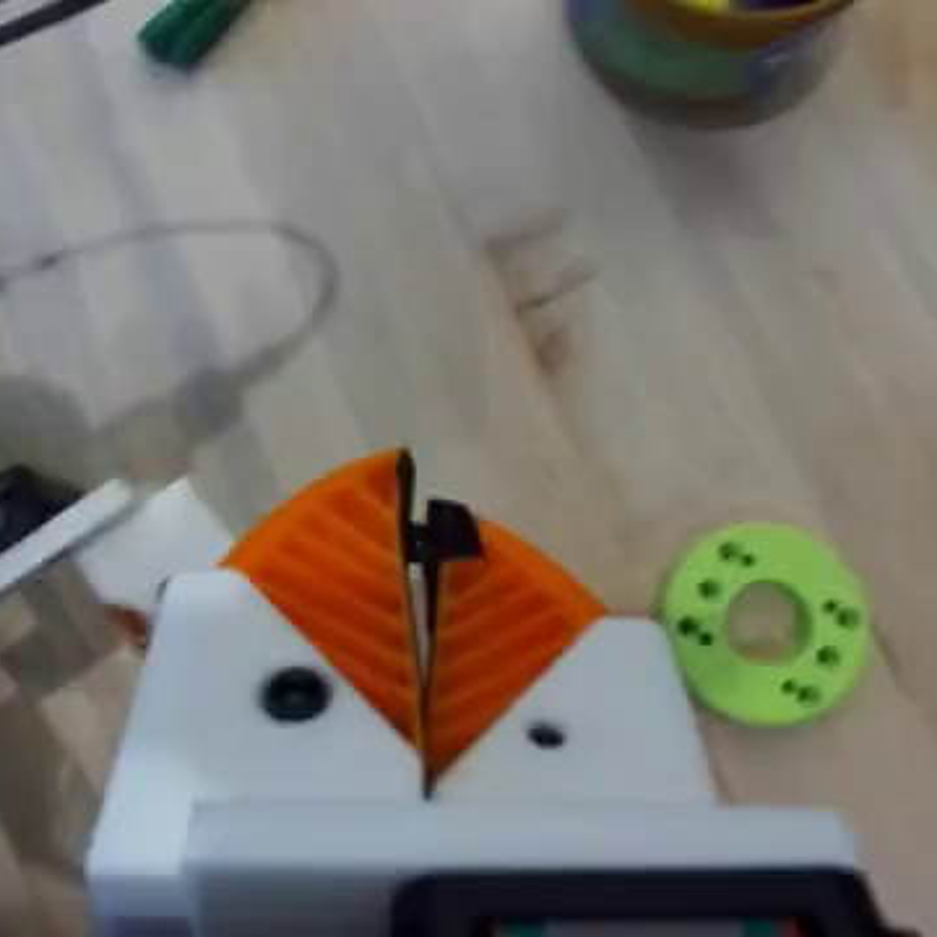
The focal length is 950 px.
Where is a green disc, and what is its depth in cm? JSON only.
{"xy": [787, 691], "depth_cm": 41.5}
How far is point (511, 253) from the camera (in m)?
0.463
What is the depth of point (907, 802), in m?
0.419
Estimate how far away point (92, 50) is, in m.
0.485
